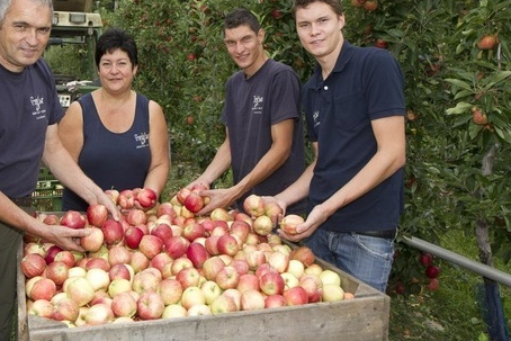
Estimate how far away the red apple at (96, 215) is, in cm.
265.8
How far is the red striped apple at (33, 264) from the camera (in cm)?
228.9
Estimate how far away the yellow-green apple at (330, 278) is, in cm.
217.8
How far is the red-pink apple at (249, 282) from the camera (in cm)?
209.5
